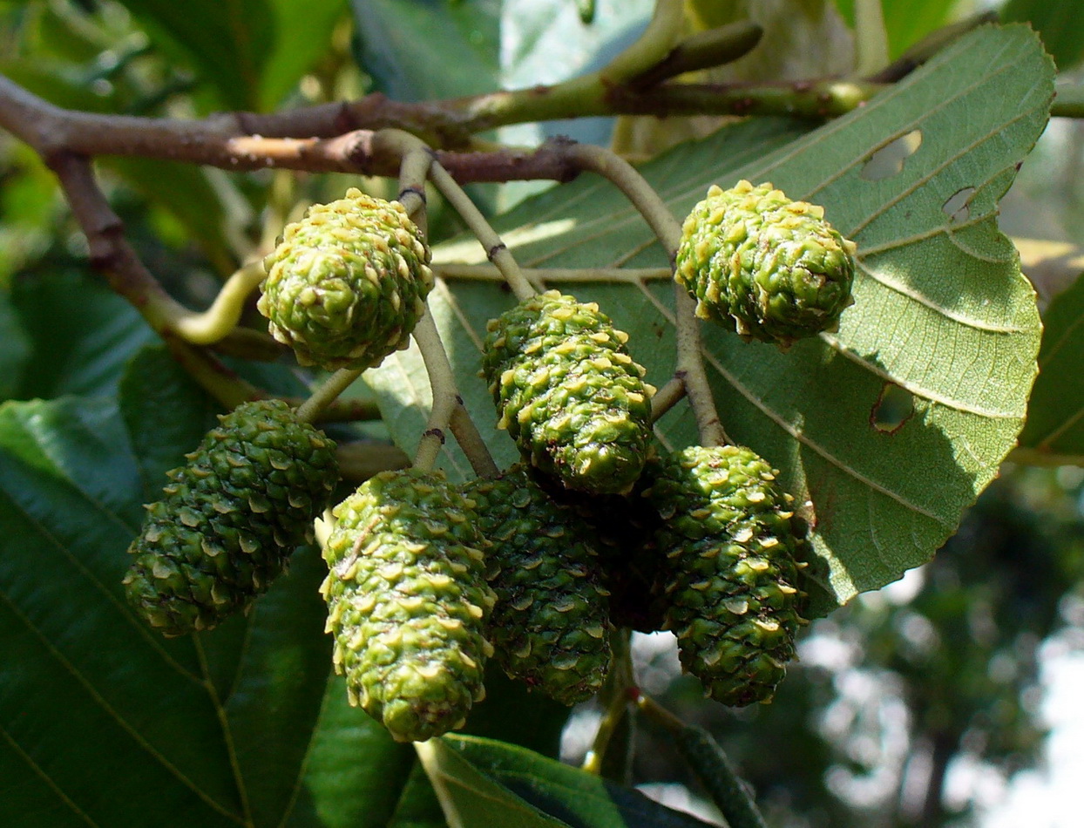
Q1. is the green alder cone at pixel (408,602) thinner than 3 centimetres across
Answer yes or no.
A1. Yes.

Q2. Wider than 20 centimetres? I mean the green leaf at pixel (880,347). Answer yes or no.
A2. No.

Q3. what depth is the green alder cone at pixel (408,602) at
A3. 11.7 centimetres.

